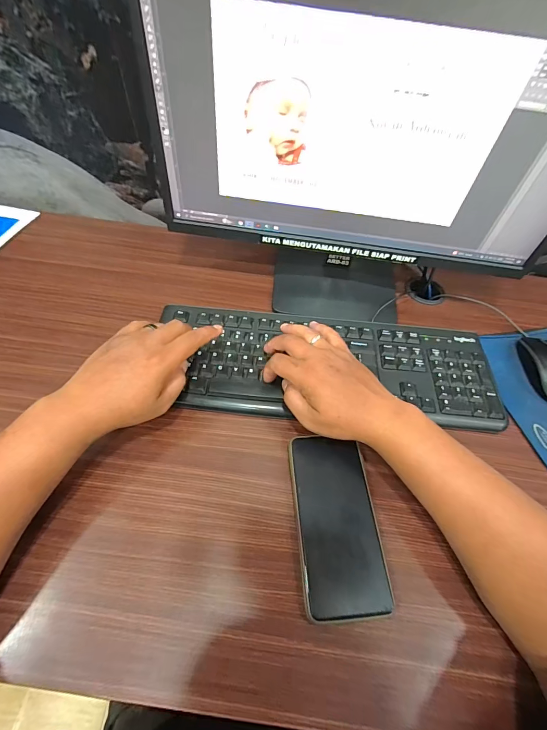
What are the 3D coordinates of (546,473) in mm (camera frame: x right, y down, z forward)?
(310, 123, 378)

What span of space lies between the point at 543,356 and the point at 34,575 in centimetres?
62.0

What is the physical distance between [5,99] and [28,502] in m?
0.58

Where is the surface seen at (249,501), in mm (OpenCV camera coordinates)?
(-24, 139, 339)

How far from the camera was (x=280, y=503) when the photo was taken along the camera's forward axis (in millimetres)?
340

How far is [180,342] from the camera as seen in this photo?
33.7 cm

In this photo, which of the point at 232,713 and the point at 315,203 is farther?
the point at 315,203

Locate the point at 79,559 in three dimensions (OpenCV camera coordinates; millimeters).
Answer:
(-175, 175, 300)

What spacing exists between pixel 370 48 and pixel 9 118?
53.5cm

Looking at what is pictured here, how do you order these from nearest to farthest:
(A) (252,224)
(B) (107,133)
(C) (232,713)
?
(C) (232,713) → (A) (252,224) → (B) (107,133)

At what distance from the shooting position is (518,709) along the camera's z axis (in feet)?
0.85

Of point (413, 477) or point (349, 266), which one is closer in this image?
point (413, 477)

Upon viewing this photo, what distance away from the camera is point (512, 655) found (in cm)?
27.8

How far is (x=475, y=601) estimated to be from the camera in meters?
0.30

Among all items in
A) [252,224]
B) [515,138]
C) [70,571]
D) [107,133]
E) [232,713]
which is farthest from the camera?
[107,133]

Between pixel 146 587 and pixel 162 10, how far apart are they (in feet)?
1.68

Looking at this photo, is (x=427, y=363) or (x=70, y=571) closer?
(x=70, y=571)

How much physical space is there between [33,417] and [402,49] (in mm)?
458

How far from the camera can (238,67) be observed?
0.33 metres

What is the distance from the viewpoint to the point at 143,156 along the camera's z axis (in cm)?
52.7

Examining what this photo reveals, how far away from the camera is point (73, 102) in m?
0.48

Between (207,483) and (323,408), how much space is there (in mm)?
145

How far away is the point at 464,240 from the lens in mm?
437
